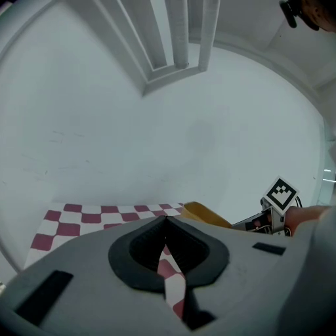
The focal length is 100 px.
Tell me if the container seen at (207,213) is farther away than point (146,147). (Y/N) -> N
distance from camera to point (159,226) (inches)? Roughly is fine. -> Approximately 4in
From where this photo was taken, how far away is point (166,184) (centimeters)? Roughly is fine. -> Approximately 80cm
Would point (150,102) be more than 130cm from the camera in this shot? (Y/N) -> N
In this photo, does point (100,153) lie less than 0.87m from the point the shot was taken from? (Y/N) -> Y
